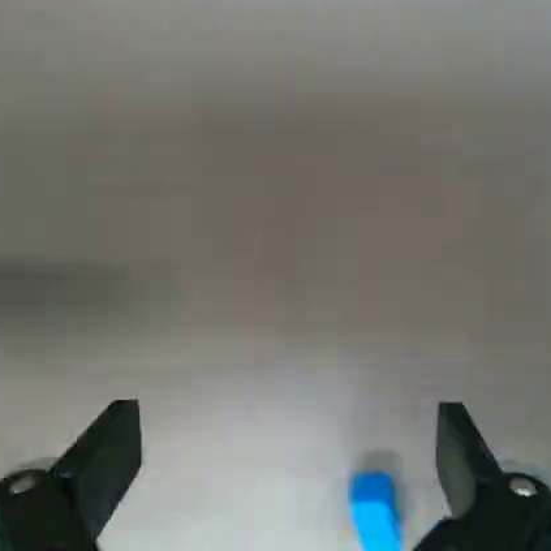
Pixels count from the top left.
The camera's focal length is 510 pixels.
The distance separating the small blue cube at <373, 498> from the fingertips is 142 mm.
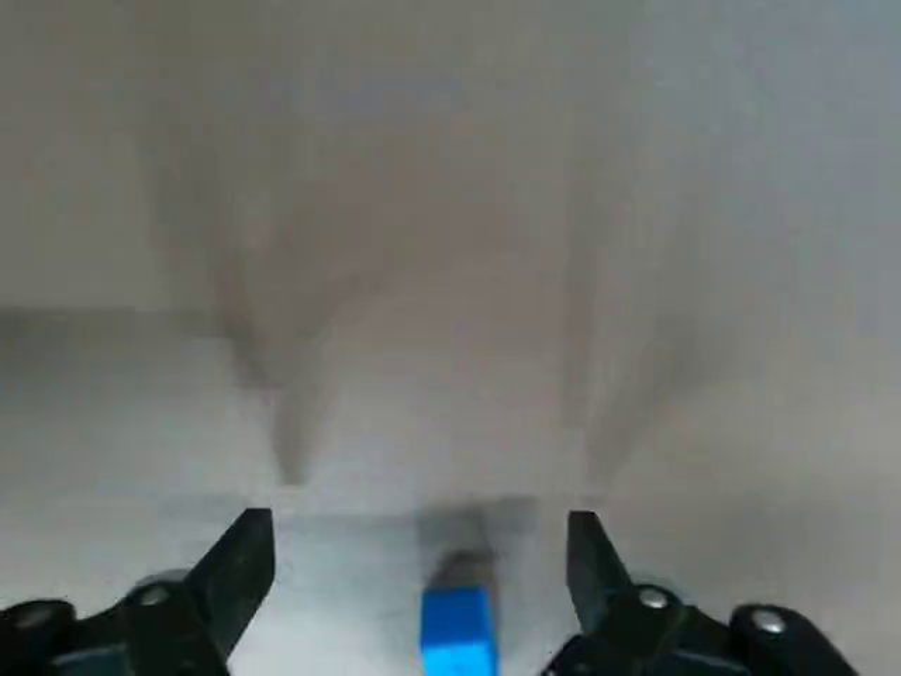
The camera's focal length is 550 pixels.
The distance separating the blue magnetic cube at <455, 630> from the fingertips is 32 mm.
